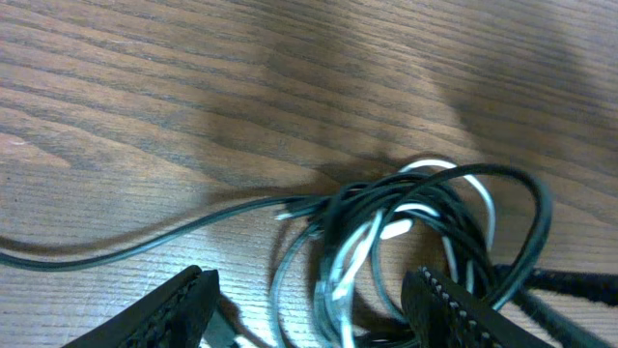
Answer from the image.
Q1. 8cm: is the point at <398, 313> farther than that from the camera?
A1. yes

Q2. What's the distance between the point at <521, 184> and the point at <602, 260> in cm? Round it. Reply in plain English.
A2. I get 9cm.

Q3. Camera distance of the point at <305, 245> in cm? Round it. Reply in plain English.
A3. Its depth is about 18cm.

Q4. From the point at <305, 245>, how far is the point at <46, 262> in cm? Round it. Reply in plain English.
A4. Just about 13cm.

Q5. The point at <521, 184> or the point at <46, 262>, which one's closer? Reply in plain English.
A5. The point at <46, 262> is closer to the camera.

Q6. Give the depth of the point at <602, 260> relative to the camera. In cm, please. Round it. Reply in plain English.
A6. I'd say 22cm.

